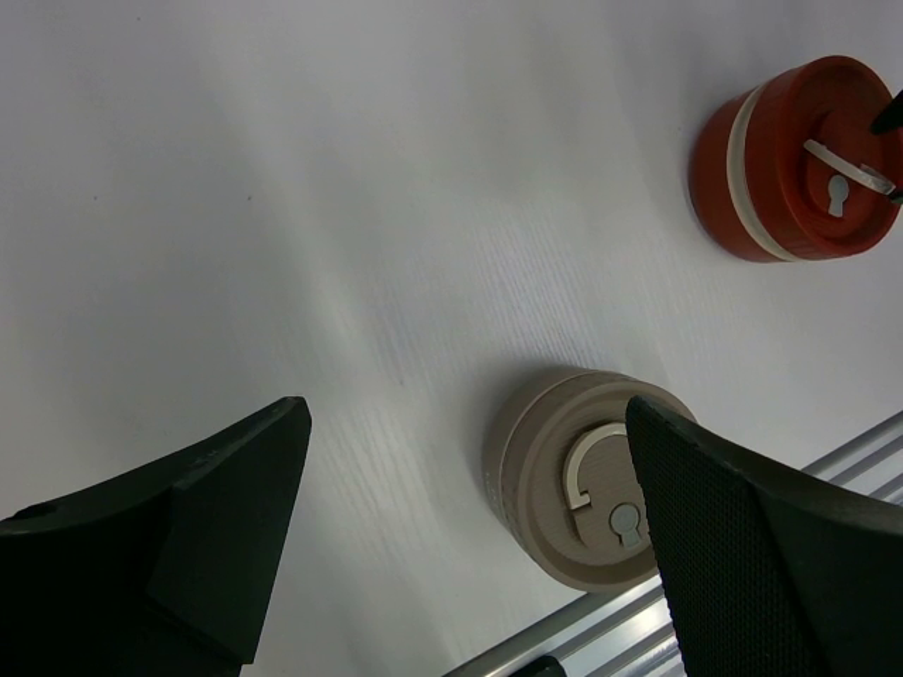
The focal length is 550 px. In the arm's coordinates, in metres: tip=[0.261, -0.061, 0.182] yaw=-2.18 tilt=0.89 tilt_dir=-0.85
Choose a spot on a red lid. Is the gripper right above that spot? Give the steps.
Red lid: at (828, 99)
Where the gripper would land: (380, 370)
Offset right in the picture ≈ 0.250 m
Offset up in the picture ≈ 0.155 m
Picture right, in the arm's axes = (cos(yaw), sin(yaw)) = (cos(-2.18), sin(-2.18)) = (-0.572, -0.820)
Picture up, in the arm's axes = (-sin(yaw), cos(yaw)) = (0.820, -0.572)
Move = offset right × picture right + offset up × picture up = 0.250 × (-0.572, -0.820) + 0.155 × (0.820, -0.572) = (-0.016, -0.294) m
New position = tip + move = (0.261, -0.061) + (-0.016, -0.294) = (0.245, -0.355) m
Length of the move = √((-0.016)² + (-0.294)²) = 0.294 m
Lined up (within 0.02 m)? 0.294 ≥ 0.02, so no
